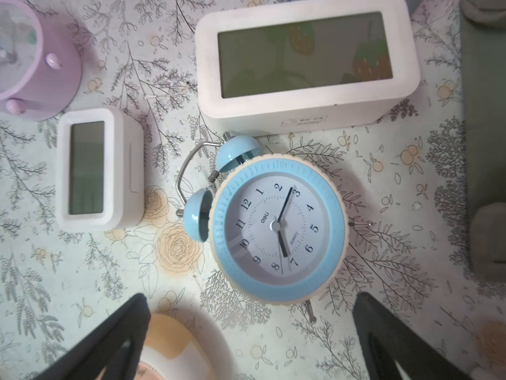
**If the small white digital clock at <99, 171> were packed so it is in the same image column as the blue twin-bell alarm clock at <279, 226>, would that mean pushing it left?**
no

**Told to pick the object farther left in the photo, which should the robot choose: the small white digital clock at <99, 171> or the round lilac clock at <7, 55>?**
the round lilac clock

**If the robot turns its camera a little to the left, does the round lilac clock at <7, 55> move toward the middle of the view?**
yes

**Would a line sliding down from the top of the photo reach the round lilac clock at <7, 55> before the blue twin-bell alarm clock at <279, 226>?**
yes

